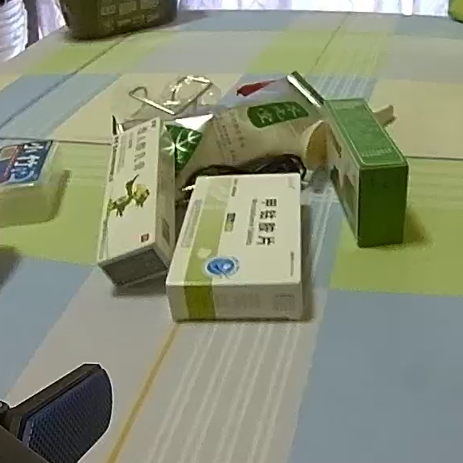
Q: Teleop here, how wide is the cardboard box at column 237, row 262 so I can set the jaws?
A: Approx. 6.9 cm.
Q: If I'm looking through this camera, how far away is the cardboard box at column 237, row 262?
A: Approx. 31.5 cm.
